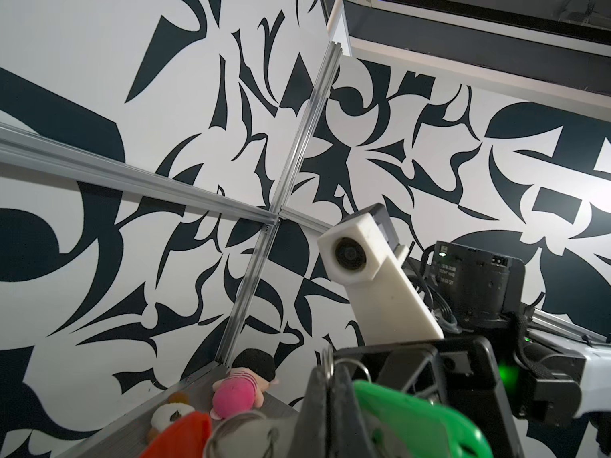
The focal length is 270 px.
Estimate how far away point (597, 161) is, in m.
0.66
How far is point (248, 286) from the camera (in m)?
0.81
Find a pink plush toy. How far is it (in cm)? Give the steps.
Position in the image: (240, 389)
Endpoints: (227, 374), (262, 404)
Size in the image = √((262 - 227)² + (404 - 374)²) = 46 px
True size ≈ 10.3 cm
Distance from the camera = focal length · true size / size in the image = 270 · 10.3 / 46 = 60.5 cm
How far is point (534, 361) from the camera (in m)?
0.21
